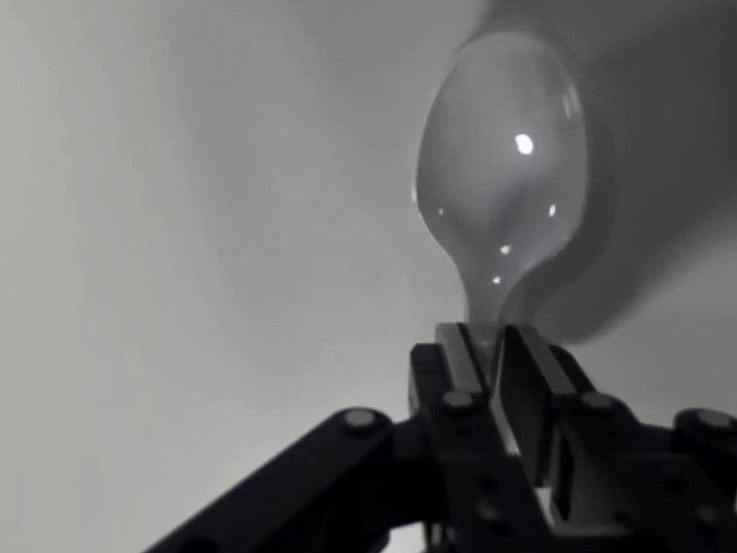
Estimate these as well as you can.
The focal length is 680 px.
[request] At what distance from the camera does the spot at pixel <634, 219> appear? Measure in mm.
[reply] 153 mm
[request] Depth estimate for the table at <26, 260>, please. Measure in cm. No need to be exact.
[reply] 23 cm
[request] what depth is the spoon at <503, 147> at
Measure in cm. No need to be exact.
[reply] 16 cm
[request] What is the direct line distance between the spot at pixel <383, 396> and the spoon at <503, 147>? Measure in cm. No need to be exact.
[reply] 8 cm
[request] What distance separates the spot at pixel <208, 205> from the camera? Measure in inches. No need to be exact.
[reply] 8 in
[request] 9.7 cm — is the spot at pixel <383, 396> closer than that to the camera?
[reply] nope
